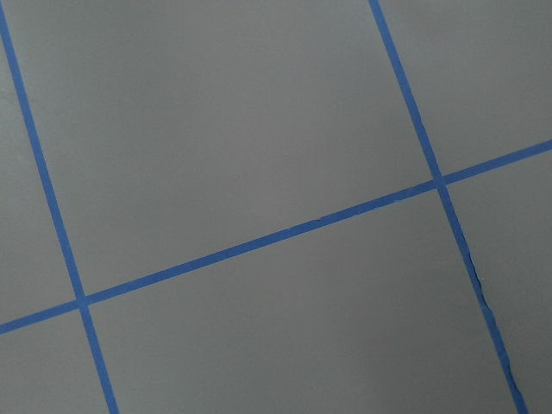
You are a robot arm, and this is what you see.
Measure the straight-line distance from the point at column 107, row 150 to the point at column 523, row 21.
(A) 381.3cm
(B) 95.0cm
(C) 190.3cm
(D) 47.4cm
D
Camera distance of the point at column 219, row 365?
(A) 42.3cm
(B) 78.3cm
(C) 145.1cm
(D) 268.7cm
A
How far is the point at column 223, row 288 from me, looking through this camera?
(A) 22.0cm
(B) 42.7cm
B
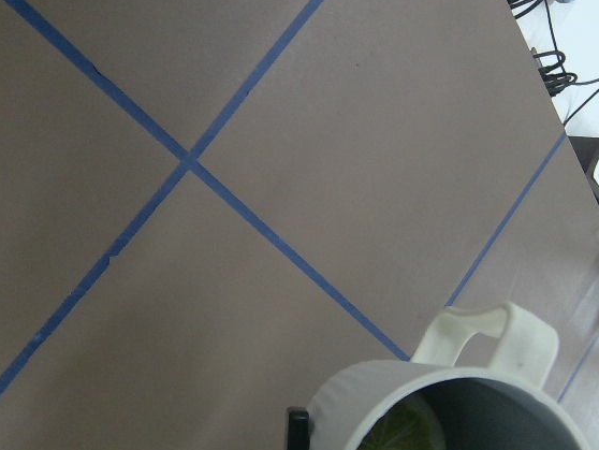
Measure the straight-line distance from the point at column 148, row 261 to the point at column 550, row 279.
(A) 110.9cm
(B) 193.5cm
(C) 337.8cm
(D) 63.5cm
D
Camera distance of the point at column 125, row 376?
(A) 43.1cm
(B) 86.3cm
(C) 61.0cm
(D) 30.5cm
A
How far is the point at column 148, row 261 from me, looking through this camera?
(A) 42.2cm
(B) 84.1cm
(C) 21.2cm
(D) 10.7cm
A
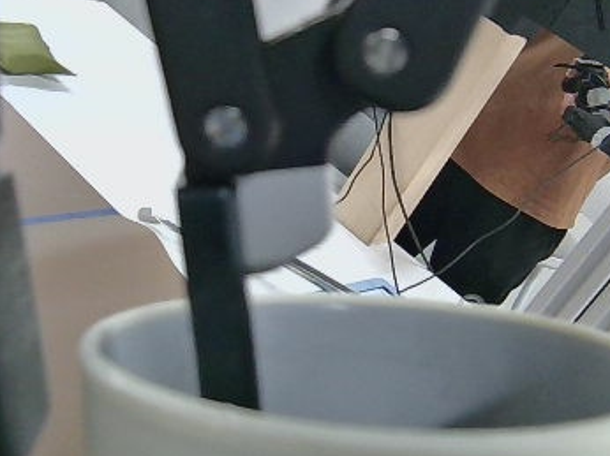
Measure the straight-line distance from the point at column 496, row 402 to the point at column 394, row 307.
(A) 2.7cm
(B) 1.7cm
A
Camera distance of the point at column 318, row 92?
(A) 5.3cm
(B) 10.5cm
B
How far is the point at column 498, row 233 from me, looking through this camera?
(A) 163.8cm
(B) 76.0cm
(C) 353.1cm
A
